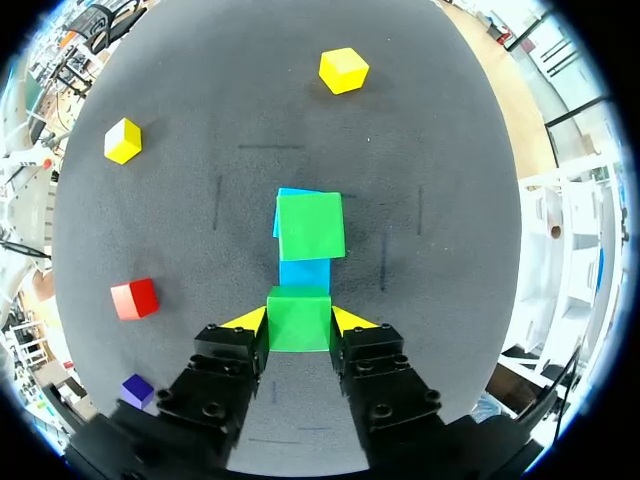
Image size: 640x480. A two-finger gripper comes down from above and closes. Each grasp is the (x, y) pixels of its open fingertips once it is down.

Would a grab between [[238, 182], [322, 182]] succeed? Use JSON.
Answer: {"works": false, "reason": "finger_hits_object"}

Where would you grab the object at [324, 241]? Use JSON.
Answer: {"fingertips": [[266, 230], [353, 227]]}

